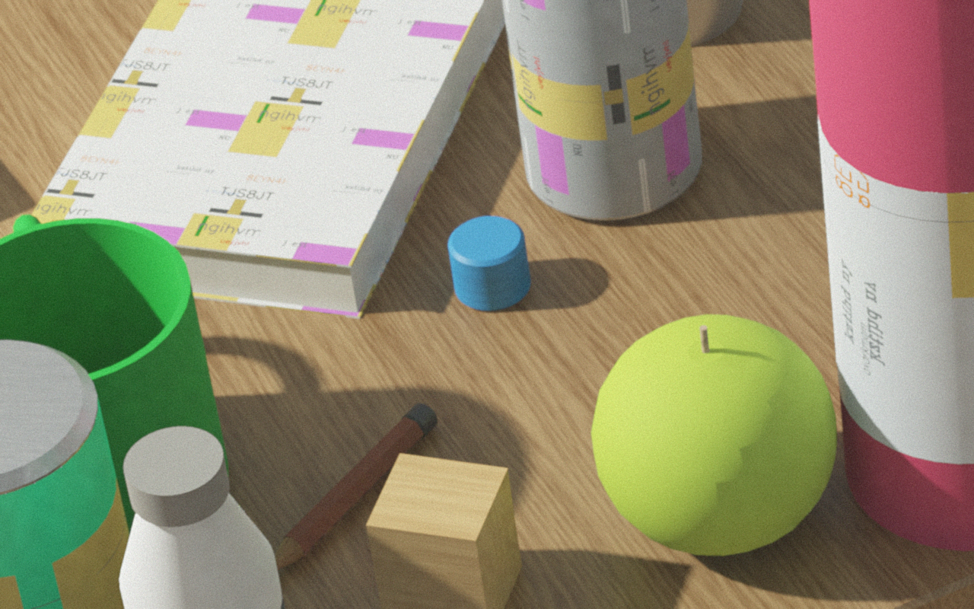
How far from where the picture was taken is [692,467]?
137.5 centimetres

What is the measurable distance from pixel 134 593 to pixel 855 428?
26.7 cm

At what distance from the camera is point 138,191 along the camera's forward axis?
1566 mm

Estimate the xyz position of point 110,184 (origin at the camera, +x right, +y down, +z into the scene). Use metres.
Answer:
(-0.140, -0.044, 1.571)

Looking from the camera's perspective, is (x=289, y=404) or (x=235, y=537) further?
(x=289, y=404)

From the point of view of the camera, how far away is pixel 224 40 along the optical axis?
1.631 m

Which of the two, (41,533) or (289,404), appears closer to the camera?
(41,533)

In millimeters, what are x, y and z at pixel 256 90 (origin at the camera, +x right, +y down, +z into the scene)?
(-87, -81, 1604)

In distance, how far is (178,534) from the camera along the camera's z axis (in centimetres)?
126.4

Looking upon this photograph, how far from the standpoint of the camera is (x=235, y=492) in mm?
1474

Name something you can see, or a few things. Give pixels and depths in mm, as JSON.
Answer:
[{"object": "cylinder", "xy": [489, 263], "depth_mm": 1516}]

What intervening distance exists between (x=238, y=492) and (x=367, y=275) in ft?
0.367

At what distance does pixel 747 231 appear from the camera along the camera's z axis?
155.0 centimetres

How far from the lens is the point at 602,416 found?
55.13 inches

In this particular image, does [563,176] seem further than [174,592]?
Yes

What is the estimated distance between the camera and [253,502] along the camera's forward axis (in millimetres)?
1469

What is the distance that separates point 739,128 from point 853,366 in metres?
0.225

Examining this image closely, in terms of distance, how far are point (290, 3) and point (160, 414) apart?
0.273 meters
